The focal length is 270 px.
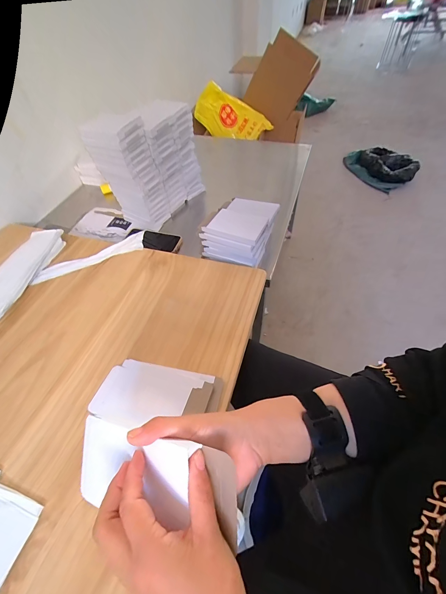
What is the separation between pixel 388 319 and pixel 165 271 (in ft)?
3.359

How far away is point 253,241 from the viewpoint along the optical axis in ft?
1.972

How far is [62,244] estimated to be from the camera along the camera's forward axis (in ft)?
2.364

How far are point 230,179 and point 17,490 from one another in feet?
3.496

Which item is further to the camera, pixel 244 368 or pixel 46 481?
pixel 244 368

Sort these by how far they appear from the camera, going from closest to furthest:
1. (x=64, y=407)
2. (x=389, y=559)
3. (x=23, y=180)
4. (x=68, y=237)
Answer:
(x=389, y=559) < (x=64, y=407) < (x=68, y=237) < (x=23, y=180)

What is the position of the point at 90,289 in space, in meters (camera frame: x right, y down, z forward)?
(-0.311, -0.018, 0.629)

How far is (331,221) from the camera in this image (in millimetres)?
1514

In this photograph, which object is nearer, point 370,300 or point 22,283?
point 22,283

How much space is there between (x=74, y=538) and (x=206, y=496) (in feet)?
0.870

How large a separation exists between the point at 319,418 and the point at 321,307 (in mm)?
1022

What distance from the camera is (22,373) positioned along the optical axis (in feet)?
1.638

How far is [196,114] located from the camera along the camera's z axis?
1511 mm

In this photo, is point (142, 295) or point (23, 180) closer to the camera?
point (142, 295)

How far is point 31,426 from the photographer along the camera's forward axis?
0.437m

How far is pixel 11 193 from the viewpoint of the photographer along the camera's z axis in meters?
0.815

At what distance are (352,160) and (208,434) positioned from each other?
2151mm

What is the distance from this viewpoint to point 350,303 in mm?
1223

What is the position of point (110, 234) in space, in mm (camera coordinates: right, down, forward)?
(-350, -194, 834)

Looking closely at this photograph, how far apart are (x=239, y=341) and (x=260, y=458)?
268 mm

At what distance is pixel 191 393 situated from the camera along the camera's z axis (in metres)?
0.443

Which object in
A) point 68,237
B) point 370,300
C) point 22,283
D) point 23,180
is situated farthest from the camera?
point 370,300

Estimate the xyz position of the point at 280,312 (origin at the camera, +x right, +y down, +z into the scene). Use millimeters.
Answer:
(253, 70, 1179)
